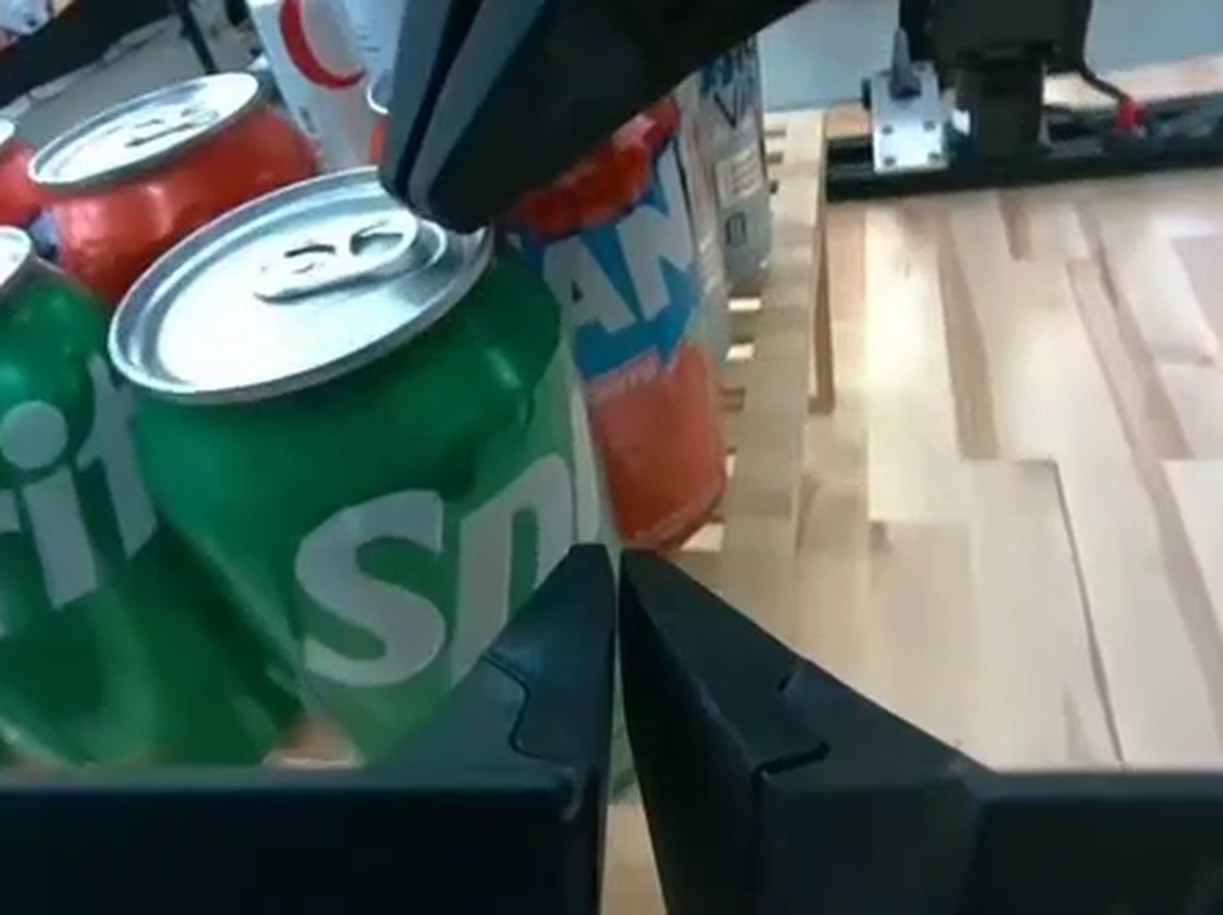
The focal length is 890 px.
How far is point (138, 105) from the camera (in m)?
0.21
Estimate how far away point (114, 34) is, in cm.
451.3
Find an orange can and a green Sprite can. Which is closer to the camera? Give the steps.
Orange can: pixel (649, 339), depth: about 18.3 cm
Green Sprite can: pixel (347, 449), depth: about 10.5 cm
Depths: 10.5 < 18.3
Closer to the camera: green Sprite can
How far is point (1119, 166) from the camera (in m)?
0.60
